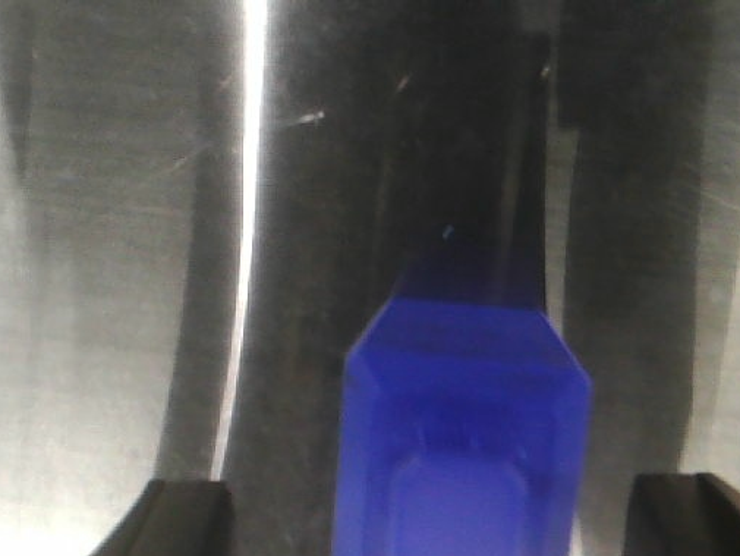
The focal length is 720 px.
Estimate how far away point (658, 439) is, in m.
0.20
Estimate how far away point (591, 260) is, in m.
0.20
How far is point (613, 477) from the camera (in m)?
0.20
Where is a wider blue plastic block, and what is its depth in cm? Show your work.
Location: (468, 395)
Endpoints: (342, 437), (581, 454)
Span in pixels = √((581 − 342)² + (454 − 437)²) = 240 px
Real span ≈ 4.2 cm
Depth = focal length × real span / span in pixels = 720 × 4.2 / 240 = 12.6 cm
